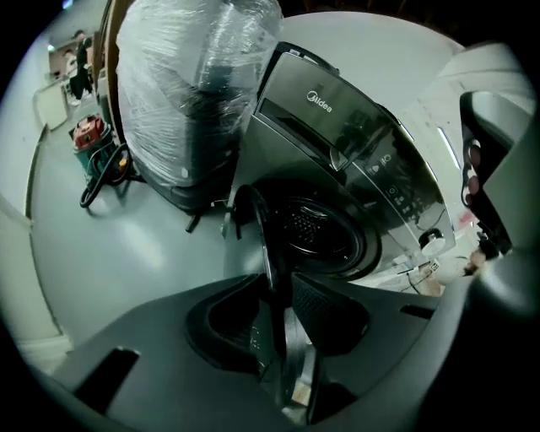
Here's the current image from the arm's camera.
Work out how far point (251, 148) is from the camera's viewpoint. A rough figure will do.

271 mm

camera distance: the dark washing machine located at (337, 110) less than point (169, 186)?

yep

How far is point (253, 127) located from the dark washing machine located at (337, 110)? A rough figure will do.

166 mm

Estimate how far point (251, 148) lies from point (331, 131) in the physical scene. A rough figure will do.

172 mm

